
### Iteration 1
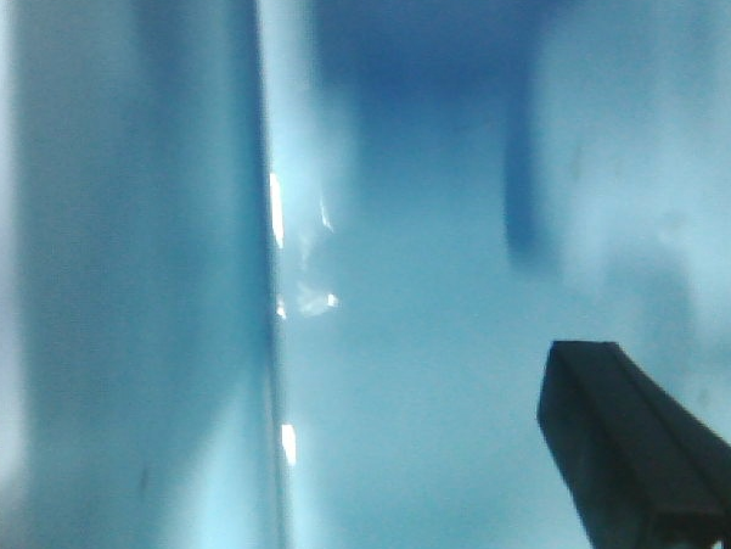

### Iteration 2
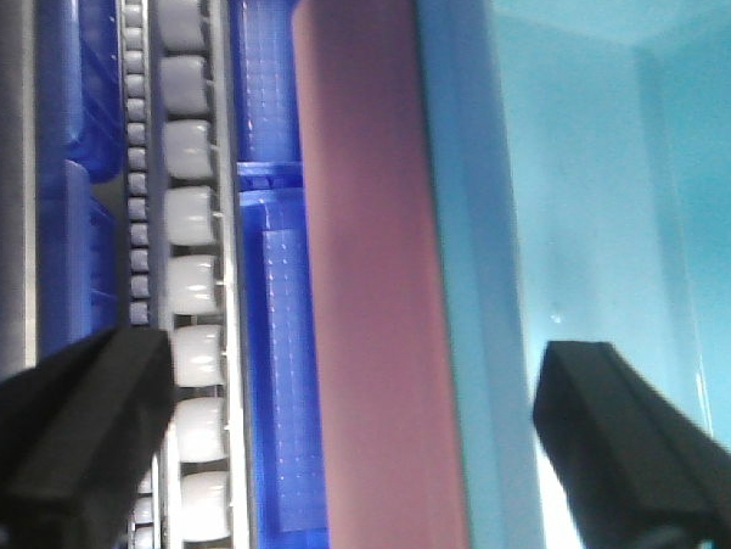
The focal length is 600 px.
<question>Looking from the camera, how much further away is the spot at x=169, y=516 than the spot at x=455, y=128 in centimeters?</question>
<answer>Roughly 15.0 cm.</answer>
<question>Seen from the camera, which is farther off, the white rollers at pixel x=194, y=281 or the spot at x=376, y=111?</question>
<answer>The white rollers at pixel x=194, y=281.</answer>
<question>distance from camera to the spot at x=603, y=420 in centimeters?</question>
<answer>Roughly 9.5 cm.</answer>
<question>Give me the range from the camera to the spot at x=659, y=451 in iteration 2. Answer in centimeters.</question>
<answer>Roughly 8.7 cm.</answer>
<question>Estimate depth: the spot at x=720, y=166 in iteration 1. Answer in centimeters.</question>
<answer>Roughly 17.7 cm.</answer>
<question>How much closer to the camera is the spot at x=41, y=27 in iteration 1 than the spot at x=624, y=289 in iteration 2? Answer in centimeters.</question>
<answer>20.4 cm.</answer>
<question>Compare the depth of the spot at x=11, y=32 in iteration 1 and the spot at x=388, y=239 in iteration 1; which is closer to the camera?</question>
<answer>The spot at x=11, y=32 in iteration 1.</answer>
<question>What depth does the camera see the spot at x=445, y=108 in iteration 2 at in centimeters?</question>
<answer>Roughly 16.3 cm.</answer>
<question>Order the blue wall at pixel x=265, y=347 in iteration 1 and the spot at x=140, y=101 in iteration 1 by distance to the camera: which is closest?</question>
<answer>The spot at x=140, y=101 in iteration 1.</answer>
